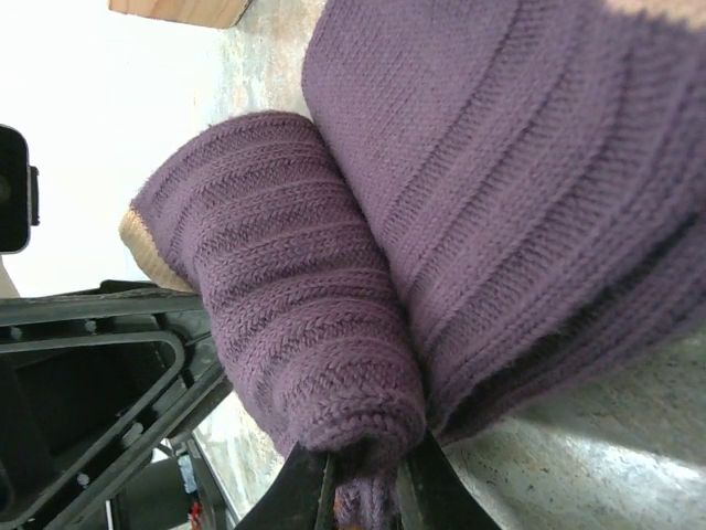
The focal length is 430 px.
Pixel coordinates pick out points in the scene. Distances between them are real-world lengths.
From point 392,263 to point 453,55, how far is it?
1.69 inches

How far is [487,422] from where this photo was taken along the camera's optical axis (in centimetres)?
8.2

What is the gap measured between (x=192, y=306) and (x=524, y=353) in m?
0.078

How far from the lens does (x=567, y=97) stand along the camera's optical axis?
6.2 cm

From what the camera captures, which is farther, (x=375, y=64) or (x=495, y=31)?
(x=375, y=64)

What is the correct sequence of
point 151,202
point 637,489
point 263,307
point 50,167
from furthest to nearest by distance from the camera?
point 50,167, point 151,202, point 263,307, point 637,489

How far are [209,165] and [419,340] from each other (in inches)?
2.42

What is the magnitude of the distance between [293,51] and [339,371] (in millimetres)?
113

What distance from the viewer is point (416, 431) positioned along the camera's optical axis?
7.3 cm

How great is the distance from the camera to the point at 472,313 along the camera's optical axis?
3.05 inches

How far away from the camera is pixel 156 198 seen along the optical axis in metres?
0.107

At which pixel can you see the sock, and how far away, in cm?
[287, 298], 8.6 cm

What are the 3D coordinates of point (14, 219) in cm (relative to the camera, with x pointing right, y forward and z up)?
(-12.0, 15.0, 1.6)

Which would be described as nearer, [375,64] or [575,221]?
[575,221]

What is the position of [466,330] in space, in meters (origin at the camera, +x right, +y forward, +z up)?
(0.020, 0.079, -0.012)

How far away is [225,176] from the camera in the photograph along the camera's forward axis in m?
0.098

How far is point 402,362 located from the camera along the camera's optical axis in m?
0.080

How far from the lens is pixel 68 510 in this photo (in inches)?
3.98
